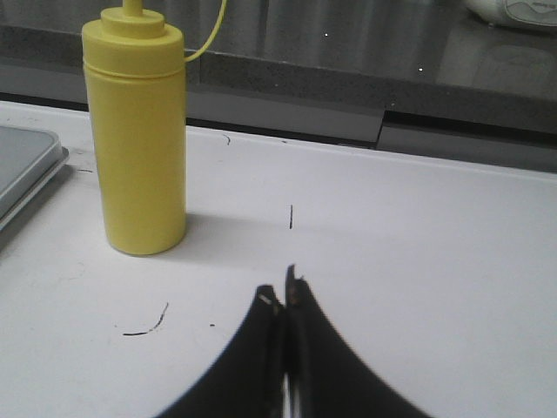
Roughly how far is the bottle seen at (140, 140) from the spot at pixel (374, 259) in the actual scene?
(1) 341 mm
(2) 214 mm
(2)

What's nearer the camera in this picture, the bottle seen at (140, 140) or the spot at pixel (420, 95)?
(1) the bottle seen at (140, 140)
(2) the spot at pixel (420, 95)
(1)

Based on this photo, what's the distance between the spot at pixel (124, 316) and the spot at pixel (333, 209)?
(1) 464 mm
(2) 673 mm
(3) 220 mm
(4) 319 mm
(3)

